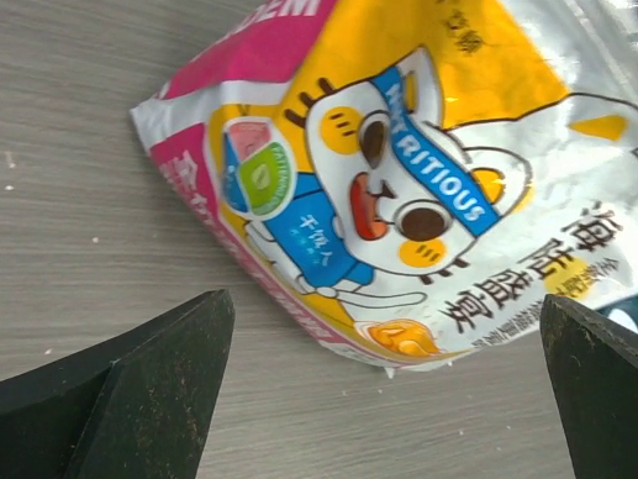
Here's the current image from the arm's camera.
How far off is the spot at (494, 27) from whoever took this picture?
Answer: 177 millimetres.
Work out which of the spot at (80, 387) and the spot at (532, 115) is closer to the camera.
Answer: The spot at (80, 387).
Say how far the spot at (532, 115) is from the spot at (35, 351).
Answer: 306 millimetres.
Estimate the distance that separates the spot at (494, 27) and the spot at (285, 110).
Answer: 109 millimetres.
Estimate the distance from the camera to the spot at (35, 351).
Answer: 337 millimetres.
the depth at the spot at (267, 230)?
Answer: 287 millimetres.
